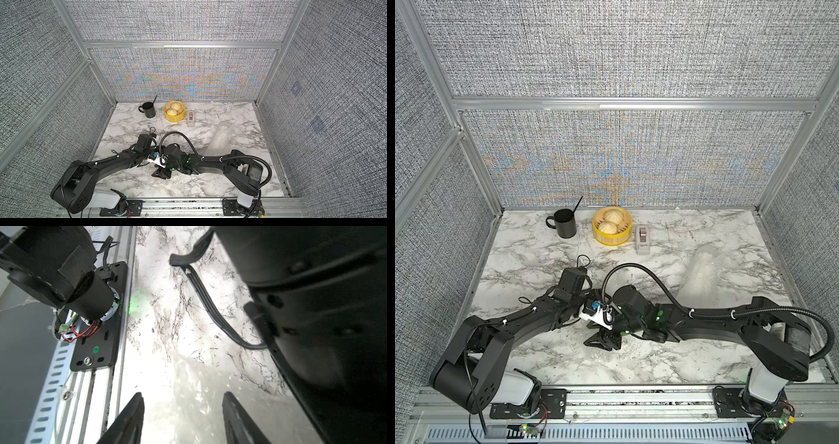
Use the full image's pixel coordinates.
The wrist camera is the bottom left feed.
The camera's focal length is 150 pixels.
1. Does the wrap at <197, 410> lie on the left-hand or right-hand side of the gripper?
right
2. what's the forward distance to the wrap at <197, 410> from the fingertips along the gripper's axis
5.1 cm
